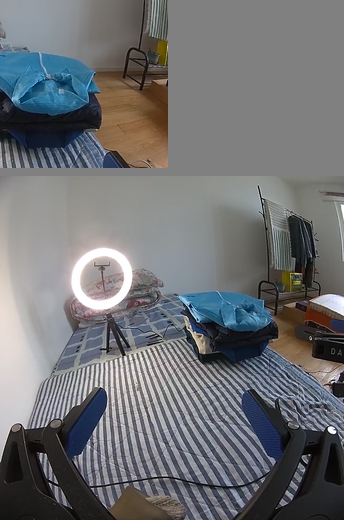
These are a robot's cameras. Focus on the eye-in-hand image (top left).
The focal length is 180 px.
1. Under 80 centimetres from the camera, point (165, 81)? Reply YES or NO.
NO
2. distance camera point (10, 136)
51 centimetres
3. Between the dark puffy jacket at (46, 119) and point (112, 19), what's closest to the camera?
The dark puffy jacket at (46, 119)
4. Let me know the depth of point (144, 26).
185 centimetres
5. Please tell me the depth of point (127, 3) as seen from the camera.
201 centimetres
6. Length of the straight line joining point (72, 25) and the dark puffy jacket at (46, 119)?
156 centimetres
